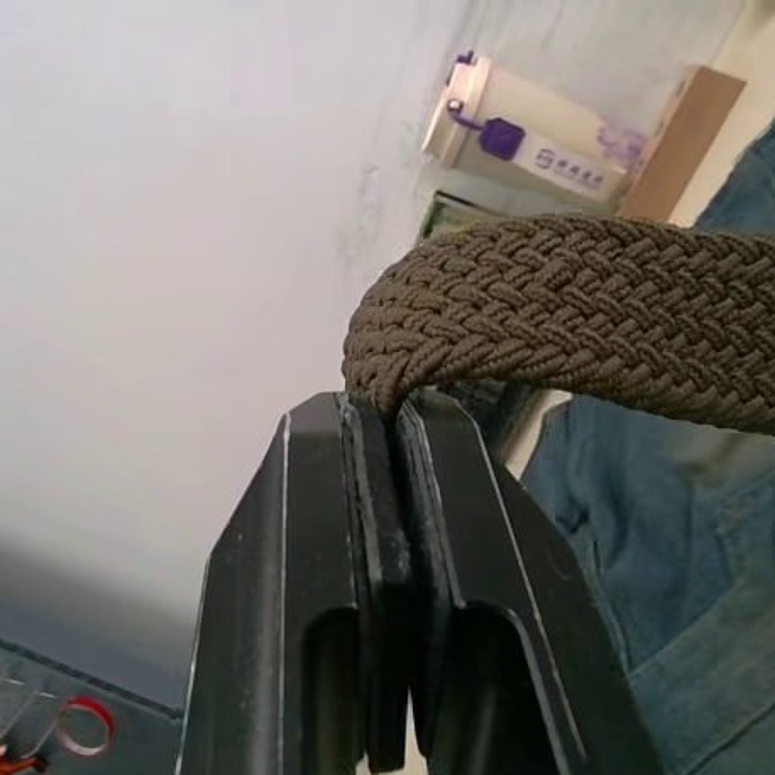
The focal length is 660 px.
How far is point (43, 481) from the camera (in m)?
0.881
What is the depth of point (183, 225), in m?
0.710
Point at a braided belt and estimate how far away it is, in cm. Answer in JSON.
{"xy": [642, 324], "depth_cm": 8.6}
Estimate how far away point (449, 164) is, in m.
0.542
